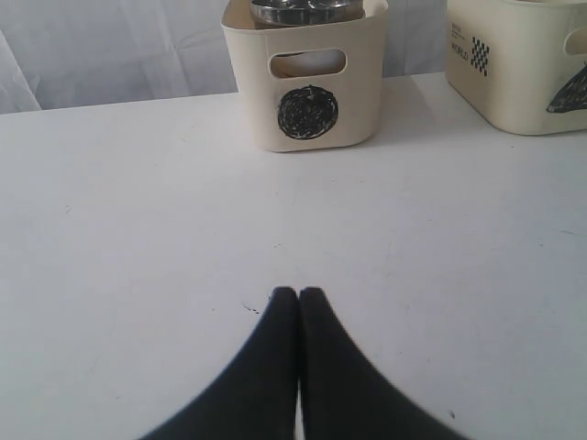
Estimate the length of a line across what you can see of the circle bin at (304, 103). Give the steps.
Physical span ~ 15.5 cm
Edge pixels: (235, 76), (381, 76)
Apparent span = 381 - 235 = 146 px
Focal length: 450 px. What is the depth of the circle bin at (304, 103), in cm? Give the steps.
Depth = focal length * physical span / apparent span = 450 * 15.5 / 146 = 47.8 cm
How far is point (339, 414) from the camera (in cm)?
6.4
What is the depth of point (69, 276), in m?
0.385
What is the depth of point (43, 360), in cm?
31.4
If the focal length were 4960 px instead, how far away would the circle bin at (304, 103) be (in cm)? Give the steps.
Depth = focal length * physical span / apparent span = 4960 * 15.5 / 146 = 526.6 cm
